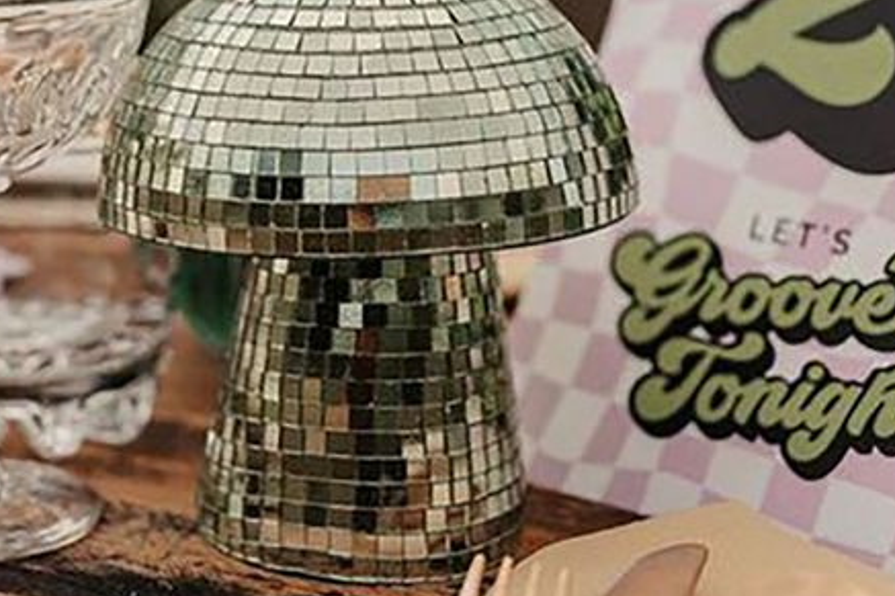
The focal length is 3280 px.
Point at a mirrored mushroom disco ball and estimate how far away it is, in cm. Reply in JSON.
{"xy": [365, 238], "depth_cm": 72.4}
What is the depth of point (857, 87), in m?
0.827
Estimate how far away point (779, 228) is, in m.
0.828
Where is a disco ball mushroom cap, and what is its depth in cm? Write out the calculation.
Pixel: (365, 113)
Endpoints: (115, 117), (619, 109)
Apparent size = sqrt((619 - 115)^2 + (117 - 109)^2) = 504 px
Real size: about 11.4 cm
Distance = focal length * real size / apparent size = 3280 * 11.4 / 504 = 74.2 cm
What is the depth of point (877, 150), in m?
0.821
